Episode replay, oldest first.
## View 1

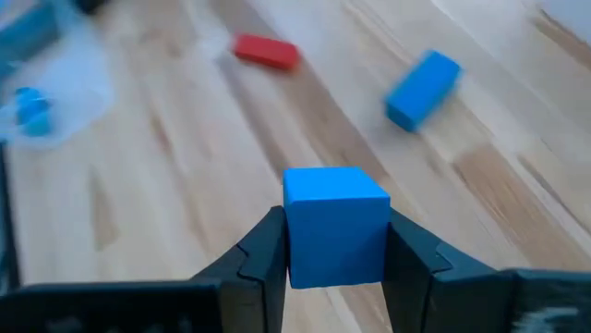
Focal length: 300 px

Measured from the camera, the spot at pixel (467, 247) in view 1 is 227 mm away.
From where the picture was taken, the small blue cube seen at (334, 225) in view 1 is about 87 mm away.
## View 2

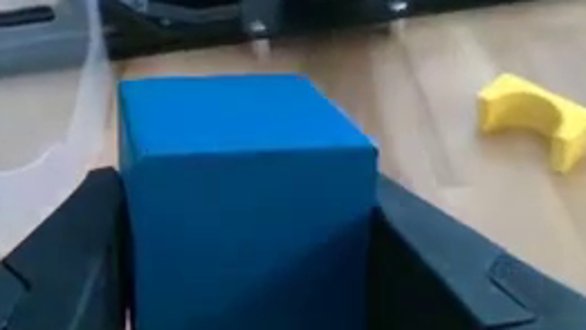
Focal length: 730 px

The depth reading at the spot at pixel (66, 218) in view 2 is 85 mm.
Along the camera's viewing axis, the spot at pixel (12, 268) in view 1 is 346 mm out.
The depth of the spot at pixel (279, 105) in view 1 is 310 mm.
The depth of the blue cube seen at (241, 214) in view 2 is 88 mm.
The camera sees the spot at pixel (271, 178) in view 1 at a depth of 288 mm.
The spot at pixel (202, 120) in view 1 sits 332 mm from the camera.
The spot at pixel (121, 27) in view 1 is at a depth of 419 mm.
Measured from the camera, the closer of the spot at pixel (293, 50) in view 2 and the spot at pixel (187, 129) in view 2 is the spot at pixel (187, 129) in view 2.
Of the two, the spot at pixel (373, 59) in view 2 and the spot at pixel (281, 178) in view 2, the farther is the spot at pixel (373, 59) in view 2.
